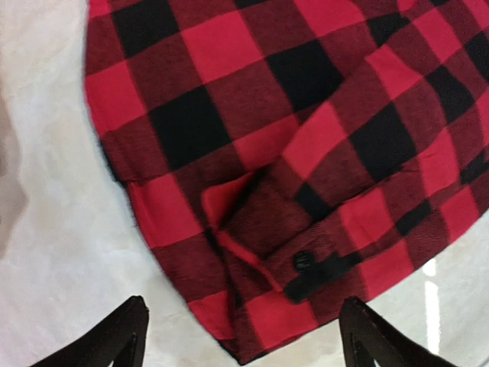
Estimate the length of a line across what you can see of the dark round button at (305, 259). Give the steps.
Actual span ≈ 1.2 cm
Opposite edges: (294, 265), (314, 255)
Span in pixels = √((314 - 294)² + (265 - 255)²) = 22 px
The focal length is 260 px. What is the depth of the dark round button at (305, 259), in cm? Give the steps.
Depth = focal length × actual span / span in pixels = 260 × 1.2 / 22 = 14.2 cm
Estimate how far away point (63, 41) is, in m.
0.148
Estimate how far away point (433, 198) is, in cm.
15.1
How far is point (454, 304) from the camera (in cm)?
16.2
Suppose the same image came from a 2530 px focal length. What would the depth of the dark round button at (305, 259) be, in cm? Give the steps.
Depth = focal length × actual span / span in pixels = 2530 × 1.2 / 22 = 138.0 cm
